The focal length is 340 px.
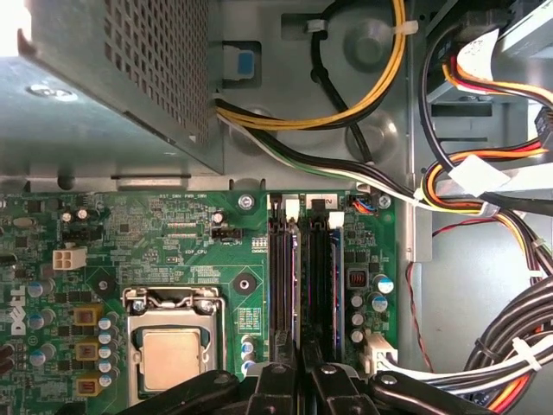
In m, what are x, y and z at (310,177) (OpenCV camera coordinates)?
(0.019, -0.019, 0.187)

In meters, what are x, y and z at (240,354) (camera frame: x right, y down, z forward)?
(-0.018, 0.075, 0.180)

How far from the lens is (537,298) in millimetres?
128

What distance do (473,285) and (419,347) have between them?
0.048 m

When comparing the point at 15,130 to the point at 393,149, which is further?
the point at 393,149

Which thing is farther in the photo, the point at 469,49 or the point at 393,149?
the point at 393,149

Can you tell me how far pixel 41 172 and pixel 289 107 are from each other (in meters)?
0.132

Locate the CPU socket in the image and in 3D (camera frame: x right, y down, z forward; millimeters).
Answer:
(173, 350), at (-53, 71, 176)

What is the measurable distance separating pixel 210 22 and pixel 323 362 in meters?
0.151

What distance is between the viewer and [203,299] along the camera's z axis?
0.179 metres

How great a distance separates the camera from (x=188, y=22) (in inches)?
4.63

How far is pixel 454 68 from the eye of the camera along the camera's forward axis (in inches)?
5.34

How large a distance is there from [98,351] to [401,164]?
19.0 cm

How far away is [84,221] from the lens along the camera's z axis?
0.179 metres

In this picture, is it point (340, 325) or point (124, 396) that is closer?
point (340, 325)

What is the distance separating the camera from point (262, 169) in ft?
0.623

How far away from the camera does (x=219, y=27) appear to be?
0.183 m

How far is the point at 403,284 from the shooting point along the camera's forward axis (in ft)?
0.620
